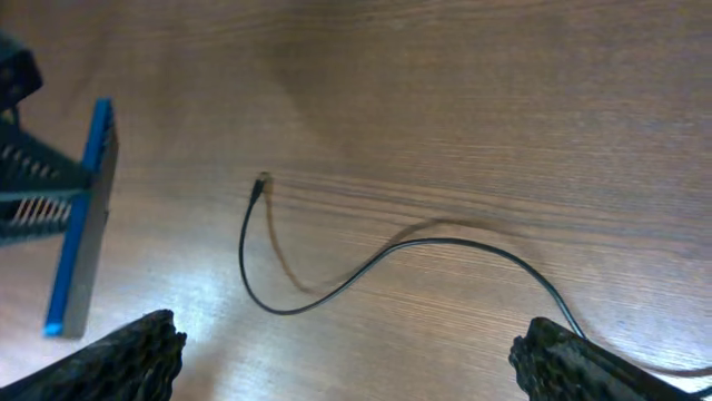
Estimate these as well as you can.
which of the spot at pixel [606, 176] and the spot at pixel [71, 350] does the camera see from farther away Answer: The spot at pixel [71, 350] is the more distant one.
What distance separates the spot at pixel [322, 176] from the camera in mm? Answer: I'd estimate 350 mm.
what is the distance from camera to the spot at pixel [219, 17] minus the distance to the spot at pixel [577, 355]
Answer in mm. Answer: The spot at pixel [219, 17] is farther by 313 mm.
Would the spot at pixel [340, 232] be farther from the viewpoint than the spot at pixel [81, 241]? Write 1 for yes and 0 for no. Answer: 1
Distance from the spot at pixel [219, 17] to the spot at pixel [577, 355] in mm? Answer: Around 430 mm.
